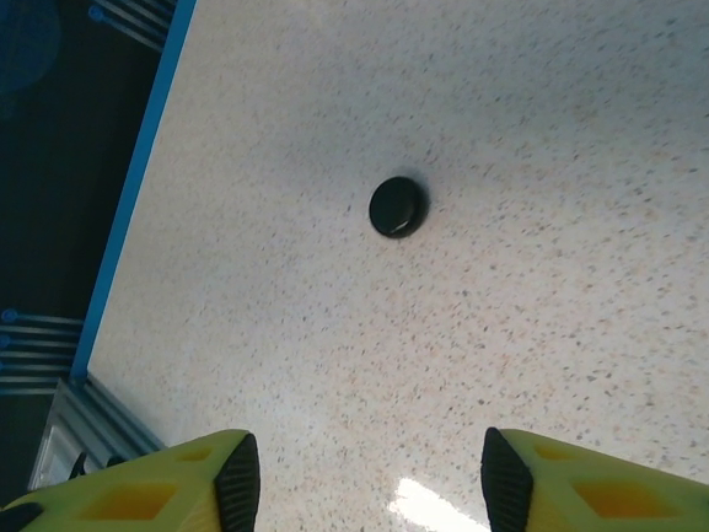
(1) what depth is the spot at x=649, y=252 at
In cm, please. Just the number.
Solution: 27.0
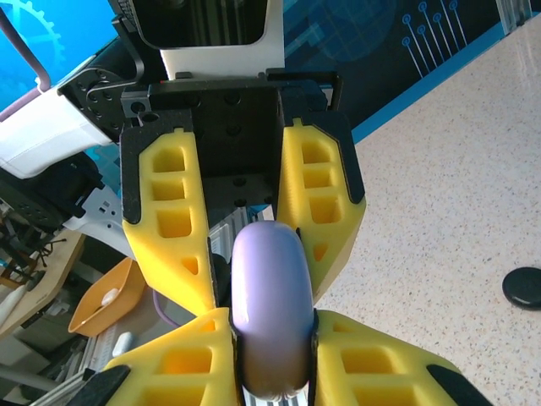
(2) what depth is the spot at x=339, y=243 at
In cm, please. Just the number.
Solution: 10.8
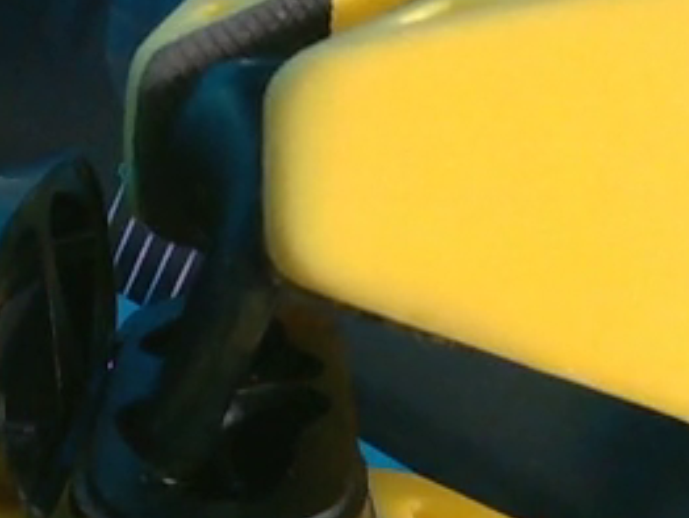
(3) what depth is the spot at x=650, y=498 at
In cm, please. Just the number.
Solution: 75.4
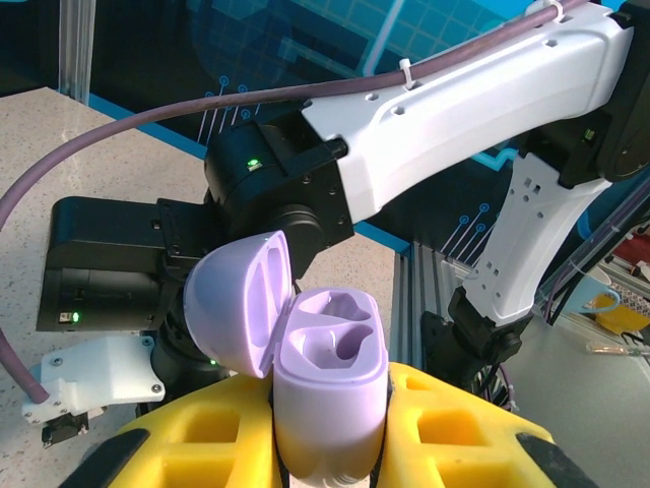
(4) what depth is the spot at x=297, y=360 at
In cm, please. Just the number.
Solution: 6.7
